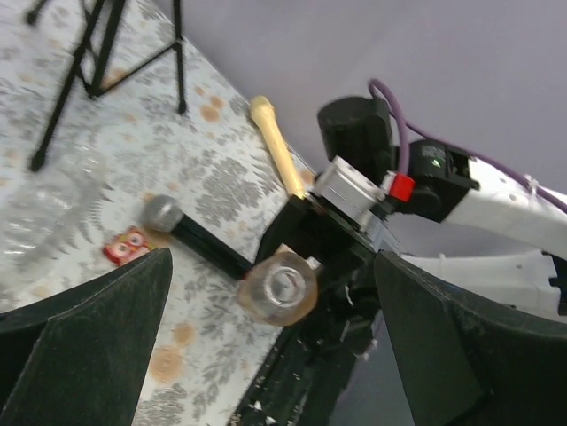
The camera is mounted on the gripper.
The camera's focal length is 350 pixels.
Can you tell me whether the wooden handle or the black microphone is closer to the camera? the black microphone
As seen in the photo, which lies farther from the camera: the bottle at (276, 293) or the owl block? the owl block
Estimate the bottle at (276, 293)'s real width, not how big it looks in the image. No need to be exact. about 3 inches
